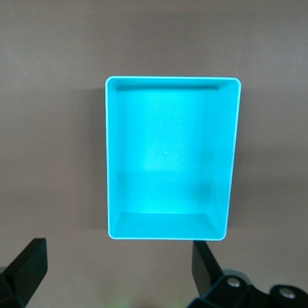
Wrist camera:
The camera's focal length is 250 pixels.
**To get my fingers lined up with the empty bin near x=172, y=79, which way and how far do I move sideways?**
Maybe 2.9 inches right.

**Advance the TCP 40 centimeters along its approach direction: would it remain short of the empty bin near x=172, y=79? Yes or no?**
no

